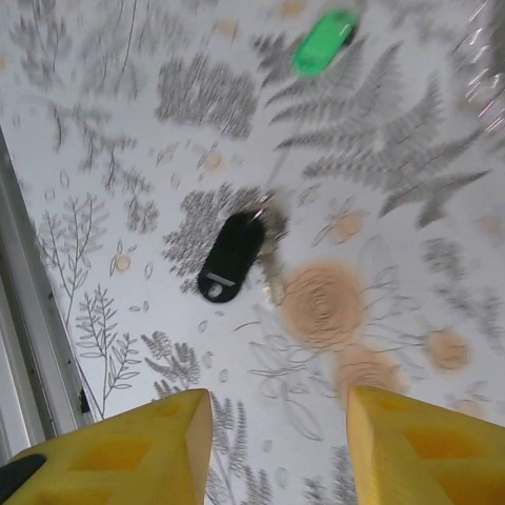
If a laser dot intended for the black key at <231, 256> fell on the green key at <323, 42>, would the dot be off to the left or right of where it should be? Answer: Right.
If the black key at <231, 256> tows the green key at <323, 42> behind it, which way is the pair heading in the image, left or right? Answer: Left.
